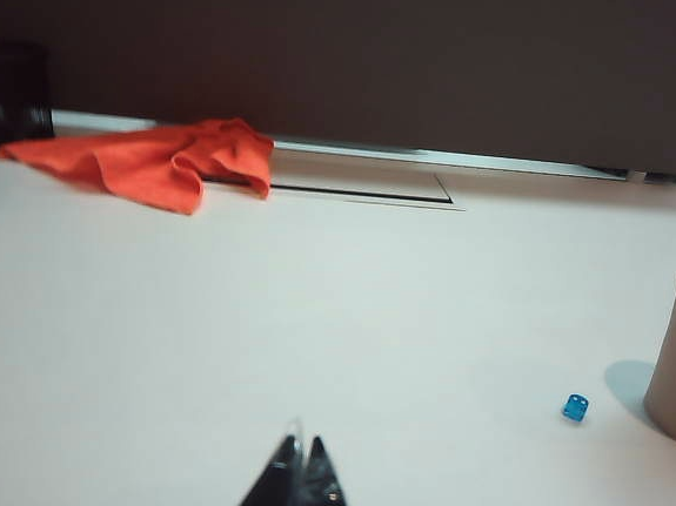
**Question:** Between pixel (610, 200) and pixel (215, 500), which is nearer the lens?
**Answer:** pixel (215, 500)

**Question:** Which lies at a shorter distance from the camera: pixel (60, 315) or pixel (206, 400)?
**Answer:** pixel (206, 400)

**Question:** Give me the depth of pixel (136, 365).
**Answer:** 33.5 centimetres

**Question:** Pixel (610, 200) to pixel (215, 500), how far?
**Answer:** 63.7 centimetres

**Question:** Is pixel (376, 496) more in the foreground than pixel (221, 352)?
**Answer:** yes

